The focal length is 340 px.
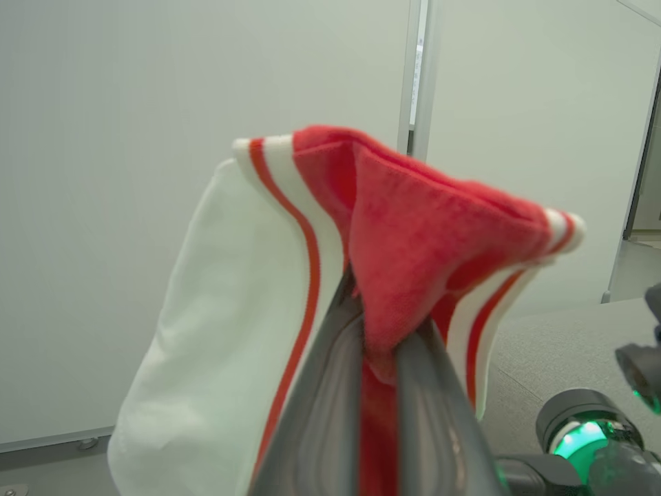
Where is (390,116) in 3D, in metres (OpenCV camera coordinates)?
(0.141, -0.306, 0.765)

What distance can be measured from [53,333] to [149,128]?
415 millimetres

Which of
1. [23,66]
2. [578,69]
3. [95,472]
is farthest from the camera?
[578,69]

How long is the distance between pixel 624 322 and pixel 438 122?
0.601 metres

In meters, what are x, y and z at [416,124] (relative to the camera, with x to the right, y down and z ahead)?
(0.207, -0.299, 0.786)

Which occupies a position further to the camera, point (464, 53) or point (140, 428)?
point (464, 53)

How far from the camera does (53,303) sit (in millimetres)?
645

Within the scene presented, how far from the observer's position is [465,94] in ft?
2.629

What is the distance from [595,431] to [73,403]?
865mm

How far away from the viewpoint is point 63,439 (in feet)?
2.332

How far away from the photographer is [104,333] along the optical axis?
26.98 inches

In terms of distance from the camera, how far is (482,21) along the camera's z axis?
76.5cm

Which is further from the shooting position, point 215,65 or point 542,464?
point 215,65

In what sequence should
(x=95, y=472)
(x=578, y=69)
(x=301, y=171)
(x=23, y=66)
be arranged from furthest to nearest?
(x=578, y=69) > (x=95, y=472) > (x=23, y=66) > (x=301, y=171)

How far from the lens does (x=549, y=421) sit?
0.495 ft

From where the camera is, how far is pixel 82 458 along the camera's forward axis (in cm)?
74.8

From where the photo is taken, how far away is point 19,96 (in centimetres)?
55.1

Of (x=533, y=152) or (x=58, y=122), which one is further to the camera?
(x=533, y=152)

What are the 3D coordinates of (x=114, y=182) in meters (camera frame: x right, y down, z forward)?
(-0.380, -0.116, 0.627)

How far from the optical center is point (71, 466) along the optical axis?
0.728 meters

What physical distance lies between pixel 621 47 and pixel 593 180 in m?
0.428

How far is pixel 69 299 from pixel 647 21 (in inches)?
69.02

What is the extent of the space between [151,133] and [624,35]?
1363 mm
